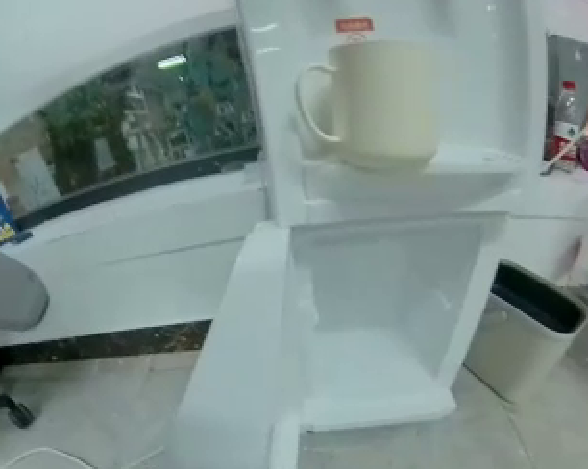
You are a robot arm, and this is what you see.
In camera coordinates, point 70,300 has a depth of 58.5 cm.
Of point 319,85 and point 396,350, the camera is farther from point 396,350.
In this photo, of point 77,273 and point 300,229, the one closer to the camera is point 300,229.
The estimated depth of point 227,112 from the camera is 86.9 cm.
